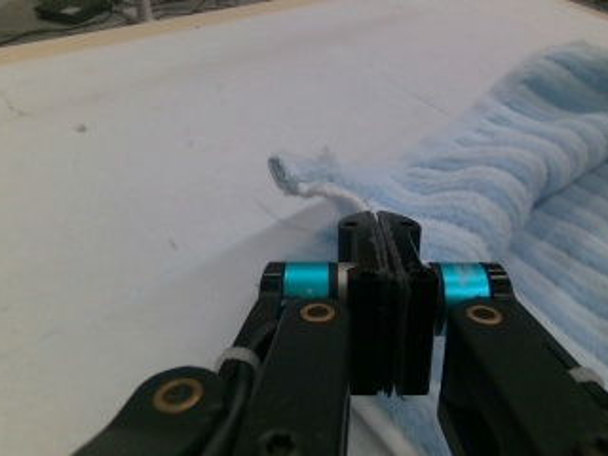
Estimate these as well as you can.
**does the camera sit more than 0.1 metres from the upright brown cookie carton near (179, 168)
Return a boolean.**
not in view

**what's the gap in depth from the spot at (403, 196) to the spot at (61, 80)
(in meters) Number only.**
0.073

